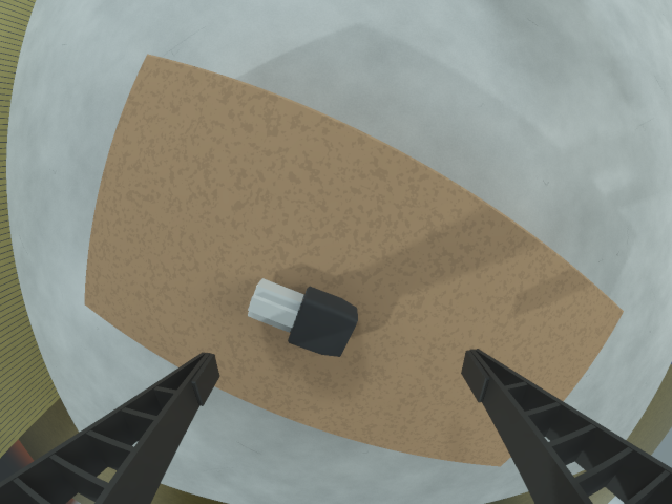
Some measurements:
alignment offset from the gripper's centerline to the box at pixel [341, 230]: 0 millimeters to the right and 38 millimeters up
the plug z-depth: 87 millimeters
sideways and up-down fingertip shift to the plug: 10 millimeters to the left and 13 millimeters up
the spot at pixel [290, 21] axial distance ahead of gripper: 83 millimeters
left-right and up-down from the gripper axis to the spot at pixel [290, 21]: 28 millimeters to the left and 150 millimeters up
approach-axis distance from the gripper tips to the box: 19 millimeters
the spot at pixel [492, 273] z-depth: 95 millimeters
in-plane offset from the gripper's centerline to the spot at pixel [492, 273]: 55 millimeters to the right and 24 millimeters up
